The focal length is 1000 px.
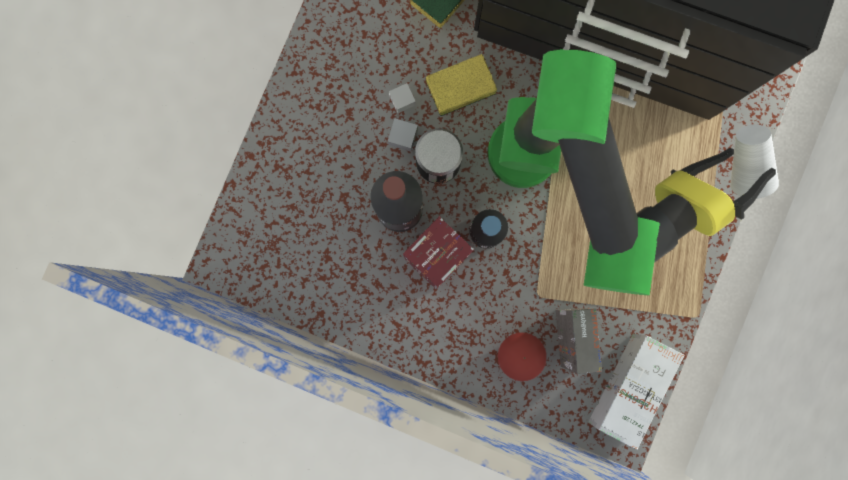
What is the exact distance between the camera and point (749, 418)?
2181mm

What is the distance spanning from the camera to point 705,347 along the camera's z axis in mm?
2480

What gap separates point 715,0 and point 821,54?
1459mm

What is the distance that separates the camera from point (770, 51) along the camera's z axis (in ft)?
4.119

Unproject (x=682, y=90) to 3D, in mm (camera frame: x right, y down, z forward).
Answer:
(397, -230, 1544)

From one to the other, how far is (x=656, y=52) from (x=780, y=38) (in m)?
0.199

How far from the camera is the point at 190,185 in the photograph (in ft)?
8.233

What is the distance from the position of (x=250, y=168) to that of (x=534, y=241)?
0.483 m

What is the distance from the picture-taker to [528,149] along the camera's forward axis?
1.426m

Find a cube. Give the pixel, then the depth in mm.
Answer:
[402,98], 1631 mm

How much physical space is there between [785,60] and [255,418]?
5.340ft

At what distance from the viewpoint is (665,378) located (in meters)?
1.531

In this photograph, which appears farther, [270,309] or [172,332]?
[270,309]

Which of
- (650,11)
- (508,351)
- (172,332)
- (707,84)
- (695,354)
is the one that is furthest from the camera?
(695,354)

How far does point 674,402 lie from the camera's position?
8.109 ft

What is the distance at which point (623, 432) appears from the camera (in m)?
1.526

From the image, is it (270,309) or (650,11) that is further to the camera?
(270,309)

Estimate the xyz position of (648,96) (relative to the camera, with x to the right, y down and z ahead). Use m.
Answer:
(0.367, -0.234, 1.642)
